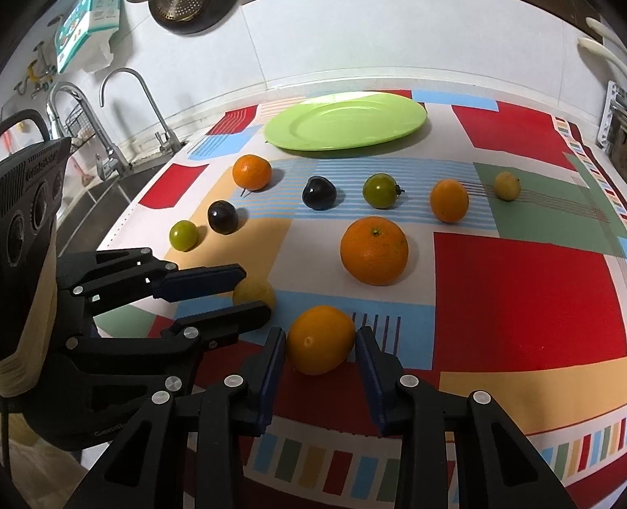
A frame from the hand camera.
| the large orange at (373, 250)–the green tomato at (380, 191) distance (cm) | 6.7 |
| the patterned cloth at (520, 295)–the dark plum at (318, 193) distance (cm) | 16.6 |
| the green plate at (344, 124)–the faucet at (153, 103) distance (cm) | 41.0 |
| the surface at (440, 193)–the yellow-orange fruit at (320, 338) distance (cm) | 13.0 |
| the surface at (332, 460)–the small yellow fruit at (507, 185) distance (cm) | 23.3 |
| the surface at (362, 119)–the surface at (421, 324) distance (cm) | 28.7 |
| front-most of the large orange at (373, 250), the small yellow fruit at (507, 185) | large orange |
